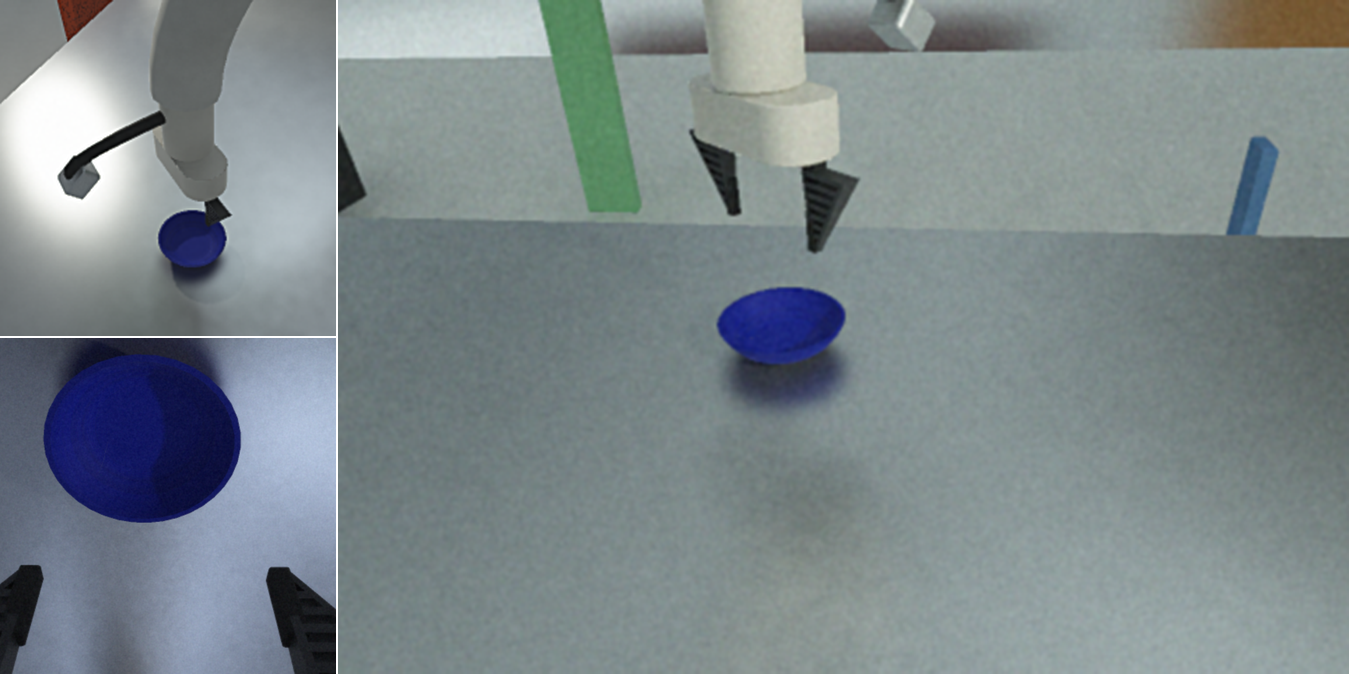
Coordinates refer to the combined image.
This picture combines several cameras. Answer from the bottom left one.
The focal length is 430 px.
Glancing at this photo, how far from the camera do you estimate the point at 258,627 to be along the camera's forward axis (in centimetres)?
33.7

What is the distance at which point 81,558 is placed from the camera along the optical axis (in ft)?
0.92

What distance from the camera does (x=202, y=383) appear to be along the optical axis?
0.18 metres

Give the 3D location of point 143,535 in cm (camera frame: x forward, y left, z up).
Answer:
(26.8, 1.5, -1.8)

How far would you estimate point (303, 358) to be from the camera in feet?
0.65

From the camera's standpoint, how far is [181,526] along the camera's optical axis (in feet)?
0.86

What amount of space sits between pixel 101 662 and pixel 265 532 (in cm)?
19.2

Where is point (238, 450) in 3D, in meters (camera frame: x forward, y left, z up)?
(0.201, -0.033, 0.026)

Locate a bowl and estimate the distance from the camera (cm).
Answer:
(142, 438), 21.8 cm

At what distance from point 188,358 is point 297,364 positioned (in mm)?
51

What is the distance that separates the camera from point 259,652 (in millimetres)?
361

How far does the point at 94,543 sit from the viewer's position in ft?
0.89

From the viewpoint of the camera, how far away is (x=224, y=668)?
0.38m
